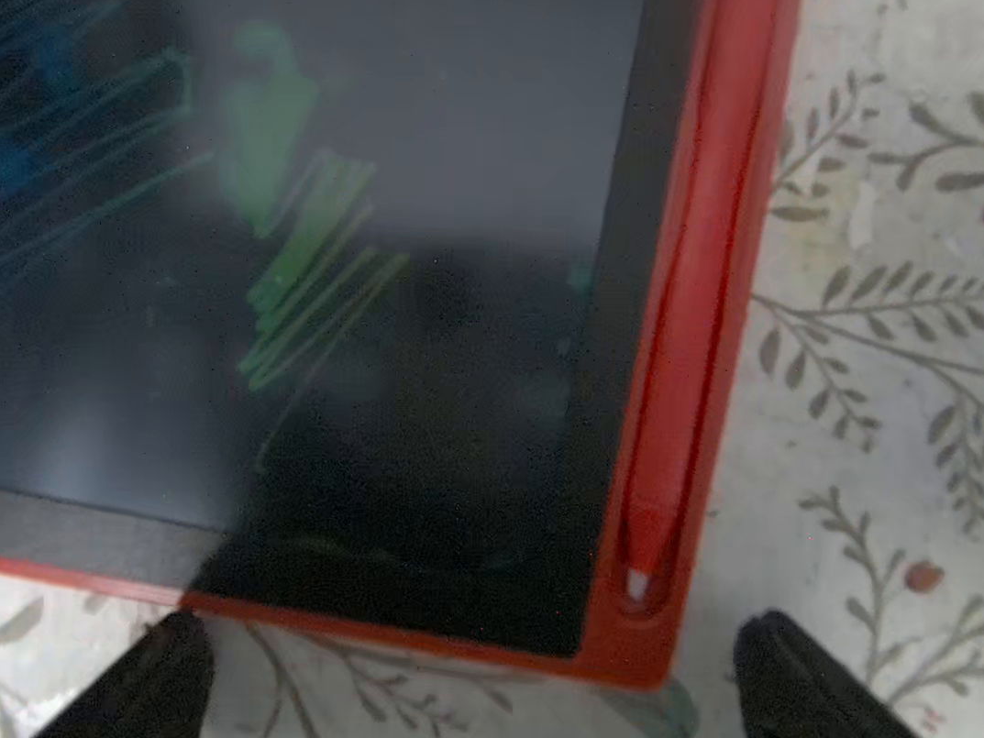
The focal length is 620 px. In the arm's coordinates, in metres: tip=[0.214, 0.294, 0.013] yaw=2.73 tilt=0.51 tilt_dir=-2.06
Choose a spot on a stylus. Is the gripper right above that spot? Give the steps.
Stylus: at (710, 214)
Going straight down, the gripper lands at: (489, 642)
Gap right in the picture ≈ 0.035 m
Gap up in the picture ≈ 0.063 m
Picture right, in the arm's axes = (cos(yaw), sin(yaw)) = (cos(2.73), sin(2.73)) = (-0.916, 0.400)
Picture up, in the arm's axes = (-sin(yaw), cos(yaw)) = (-0.400, -0.916)
Move = gap right × picture right + gap up × picture up = 0.035 × (-0.916, 0.400) + 0.063 × (-0.400, -0.916) = (-0.057, -0.044) m
New position = tip + move = (0.214, 0.294) + (-0.057, -0.044) = (0.157, 0.250) m
Length of the move = √((-0.057)² + (-0.044)²) = 0.072 m
Lined up (within 0.02 m)? 0.072 ≥ 0.02, so no
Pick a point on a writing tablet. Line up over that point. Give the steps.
Writing tablet: at (204, 137)
Going straight down, the gripper lands at: (489, 642)
Gap right in the picture ≈ -0.044 m
Gap up in the picture ≈ 0.073 m
Picture right, in the arm's axes = (cos(yaw), sin(yaw)) = (cos(2.73), sin(2.73)) = (-0.916, 0.400)
Picture up, in the arm's axes = (-sin(yaw), cos(yaw)) = (-0.400, -0.916)
Move = gap right × picture right + gap up × picture up = -0.044 × (-0.916, 0.400) + 0.073 × (-0.400, -0.916) = (0.011, -0.084) m
New position = tip + move = (0.214, 0.294) + (0.011, -0.084) = (0.225, 0.210) m
Length of the move = √(0.011² + (-0.084)²) = 0.085 m
Lined up before moving (within 0.02 m)? 0.085 ≥ 0.02, so no
